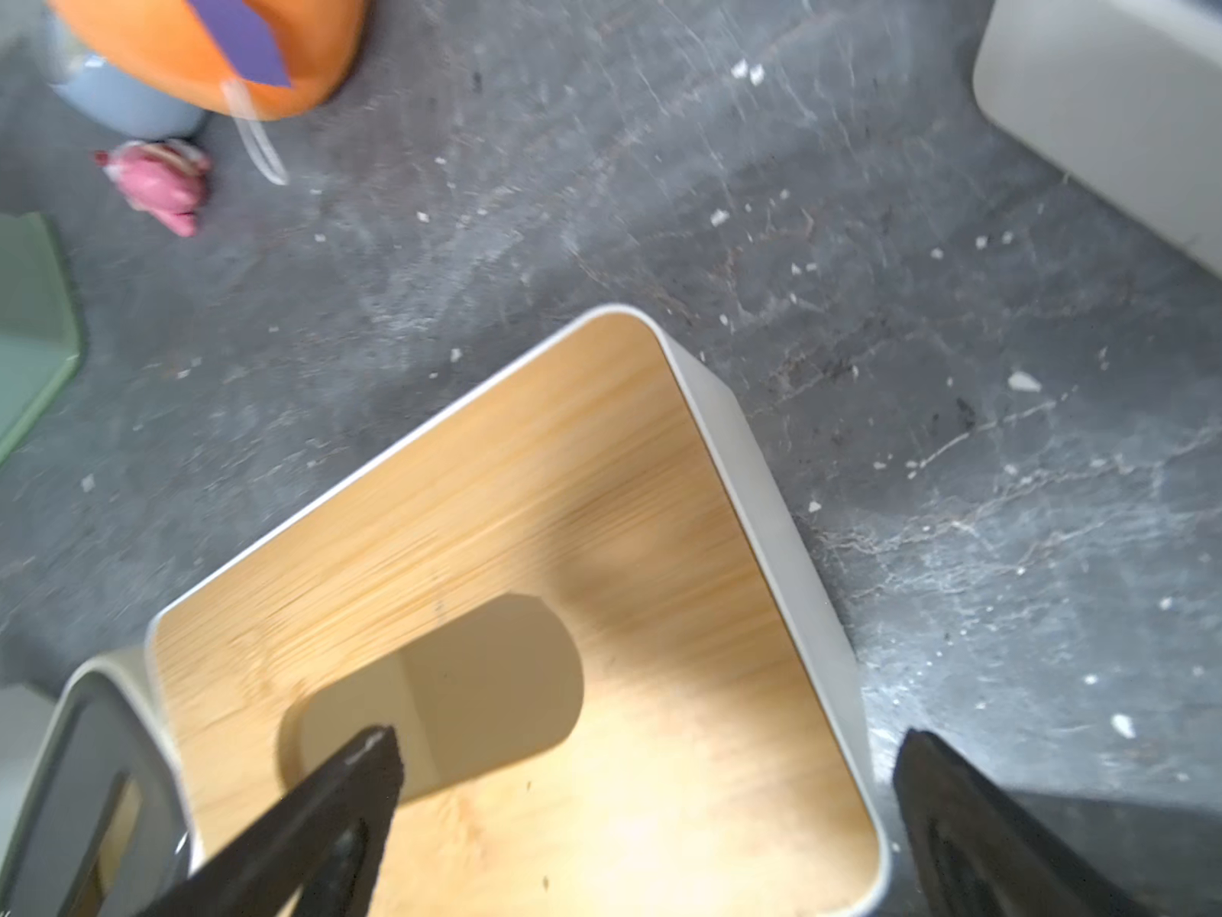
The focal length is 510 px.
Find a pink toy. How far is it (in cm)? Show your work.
Pixel: (155, 173)
Opposite edges: (136, 208), (177, 140)
Apparent span = sqrt((177 - 136)^2 + (208 - 140)^2) = 79 px
Physical span ≈ 4.5 cm
Depth = focal length * physical span / apparent span = 510 * 4.5 / 79 = 29.1 cm
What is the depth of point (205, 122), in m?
0.316
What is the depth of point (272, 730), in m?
0.157
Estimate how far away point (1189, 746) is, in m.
0.157
